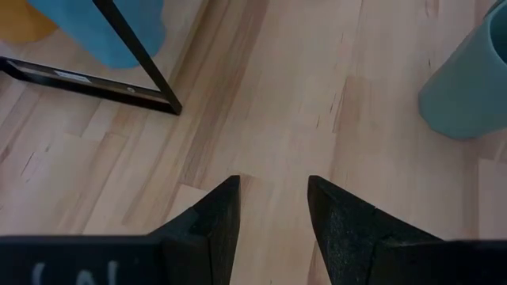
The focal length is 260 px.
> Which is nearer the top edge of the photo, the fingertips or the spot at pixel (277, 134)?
The spot at pixel (277, 134)
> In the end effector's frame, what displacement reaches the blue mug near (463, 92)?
Right: 6.3 inches, up: 1.0 inches, forward: 4.5 inches
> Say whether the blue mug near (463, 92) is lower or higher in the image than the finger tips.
Higher
